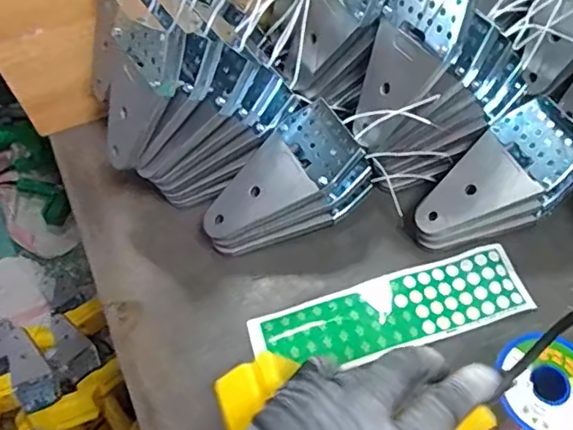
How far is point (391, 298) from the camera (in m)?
0.43
